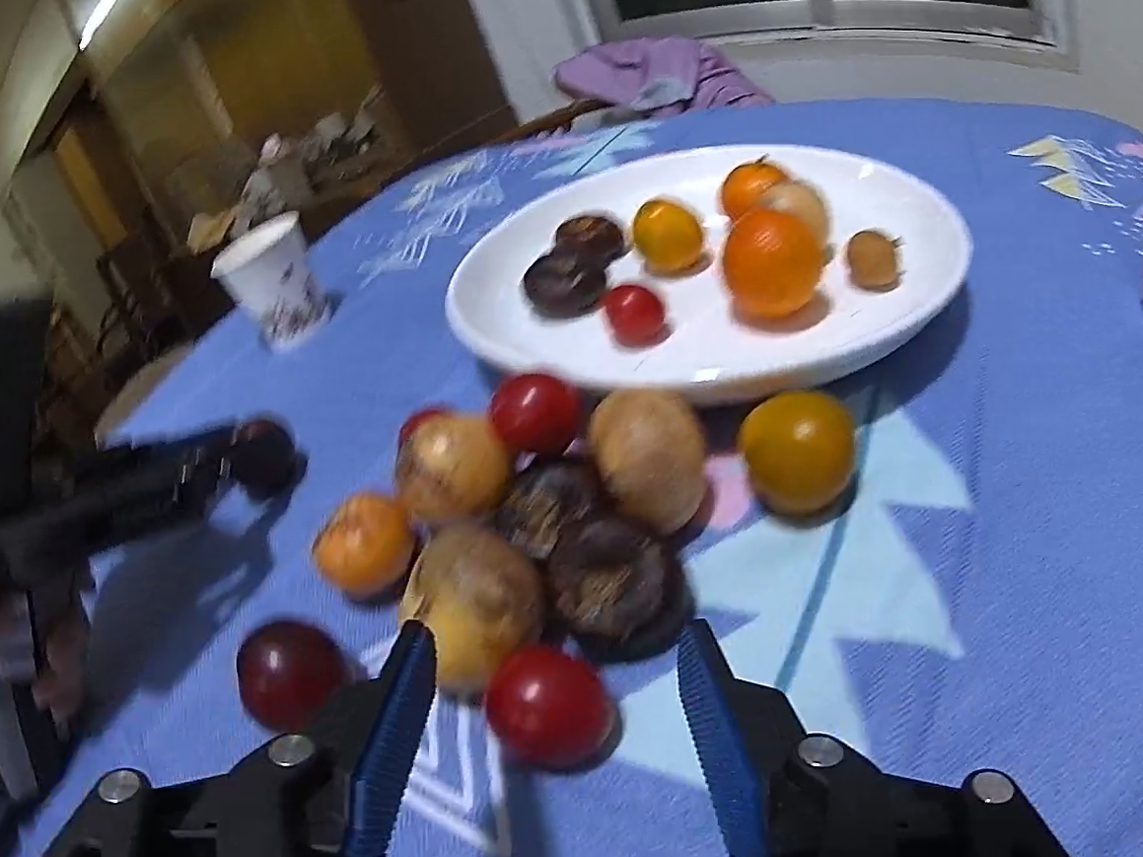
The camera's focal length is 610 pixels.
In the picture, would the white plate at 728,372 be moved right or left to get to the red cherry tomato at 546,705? left
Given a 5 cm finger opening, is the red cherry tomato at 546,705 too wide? Nope
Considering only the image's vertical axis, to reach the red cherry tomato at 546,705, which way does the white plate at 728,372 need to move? down
